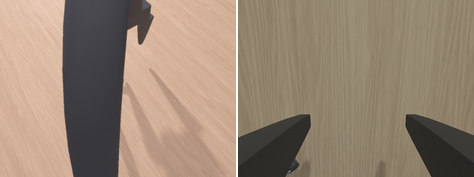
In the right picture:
Question: What's the camera depth reading for the spot at (305, 82)? Round it. Don't use digits.
Answer: sixteen centimetres

Question: how far away is the spot at (254, 55) from the camera in this shot
Round it. Don't use digits.
Answer: fifteen centimetres

Question: What's the camera depth reading for the spot at (379, 123)? Round it. Don't use digits.
Answer: seventeen centimetres

Question: Please report the distance between the lens and the spot at (297, 102). Round it. Don't use digits.
Answer: sixteen centimetres

Question: The spot at (415, 92) is how far from the camera? Round it. Don't use digits.
Answer: sixteen centimetres

Question: Estimate how far from the lens the spot at (415, 89) is. Round it. Don't use digits.
Answer: sixteen centimetres

